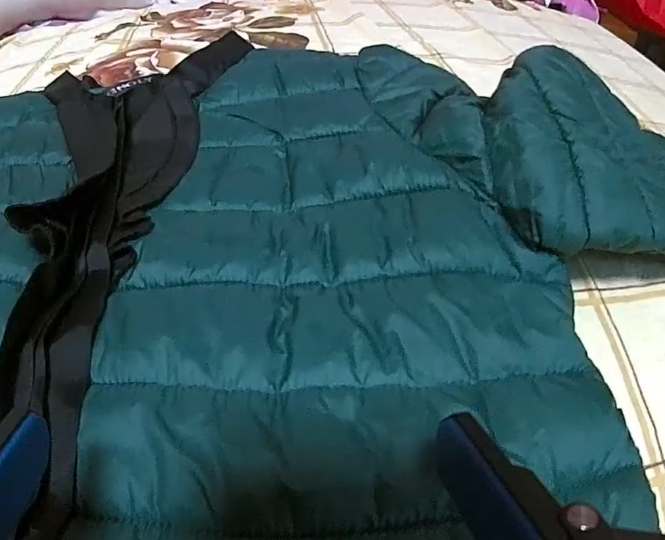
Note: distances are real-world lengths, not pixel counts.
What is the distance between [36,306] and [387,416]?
5.48 inches

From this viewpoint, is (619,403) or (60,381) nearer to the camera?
(60,381)

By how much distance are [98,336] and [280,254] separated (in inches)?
3.20

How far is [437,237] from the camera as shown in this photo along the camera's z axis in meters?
0.198

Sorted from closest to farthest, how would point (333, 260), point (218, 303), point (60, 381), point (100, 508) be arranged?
point (100, 508), point (60, 381), point (218, 303), point (333, 260)

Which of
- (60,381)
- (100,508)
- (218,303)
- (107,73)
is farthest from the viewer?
(107,73)

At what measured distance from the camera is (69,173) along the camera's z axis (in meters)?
0.232

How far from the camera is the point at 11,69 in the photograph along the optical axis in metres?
0.412

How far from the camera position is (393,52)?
31.2cm

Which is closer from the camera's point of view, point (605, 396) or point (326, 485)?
point (326, 485)

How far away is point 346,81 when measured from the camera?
0.287 m

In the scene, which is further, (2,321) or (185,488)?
(2,321)

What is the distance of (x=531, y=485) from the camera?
8.2 cm

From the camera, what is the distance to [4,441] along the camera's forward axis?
77 millimetres

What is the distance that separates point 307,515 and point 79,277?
13.0cm

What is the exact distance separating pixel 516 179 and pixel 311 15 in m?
0.387

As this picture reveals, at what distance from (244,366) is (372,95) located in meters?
0.195

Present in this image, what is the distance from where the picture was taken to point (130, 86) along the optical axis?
296mm

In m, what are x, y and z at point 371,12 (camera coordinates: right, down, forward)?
(0.060, -0.307, 0.501)

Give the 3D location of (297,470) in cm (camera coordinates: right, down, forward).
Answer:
(-0.9, 5.9, 12.9)

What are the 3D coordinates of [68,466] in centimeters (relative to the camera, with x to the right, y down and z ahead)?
(-8.1, 6.3, 12.1)

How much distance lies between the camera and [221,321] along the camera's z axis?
6.51 inches

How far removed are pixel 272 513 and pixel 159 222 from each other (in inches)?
5.51
